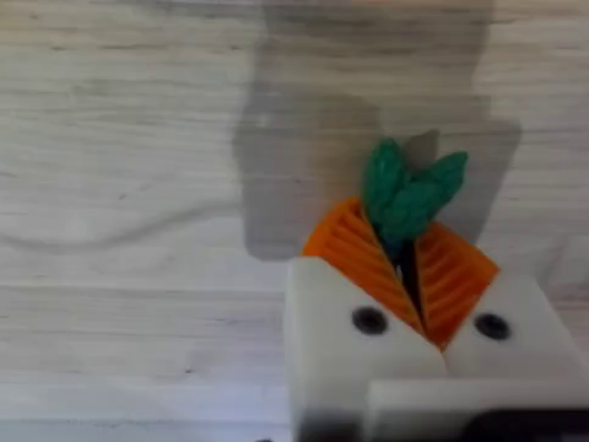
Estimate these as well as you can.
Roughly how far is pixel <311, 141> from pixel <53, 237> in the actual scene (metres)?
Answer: 0.112 m
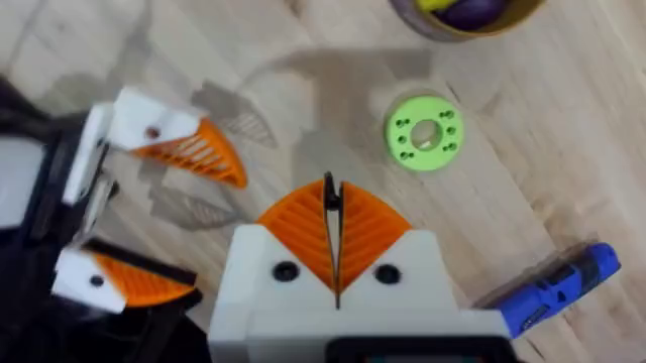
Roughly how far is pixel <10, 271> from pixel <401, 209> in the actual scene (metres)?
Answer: 0.380 m
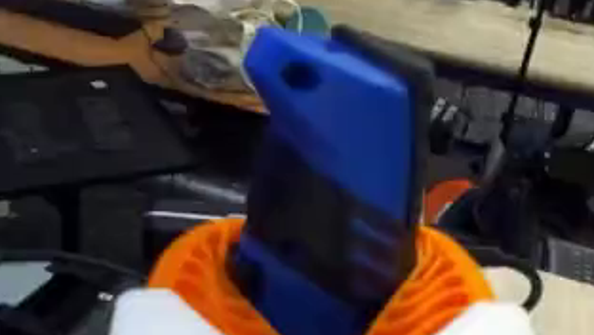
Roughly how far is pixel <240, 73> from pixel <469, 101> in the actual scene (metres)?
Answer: 1.822 m
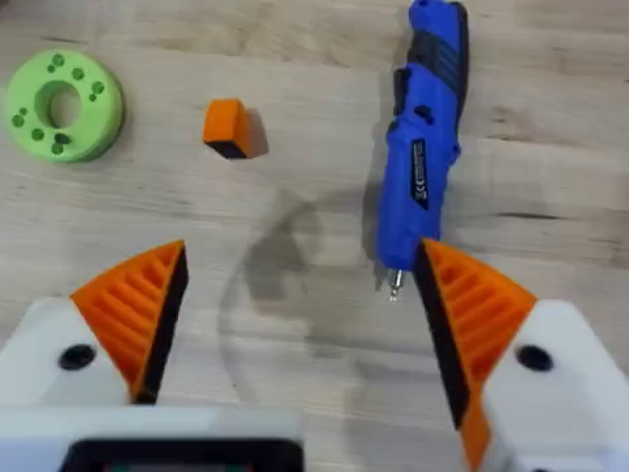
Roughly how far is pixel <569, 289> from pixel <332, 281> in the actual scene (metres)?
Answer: 0.191 m
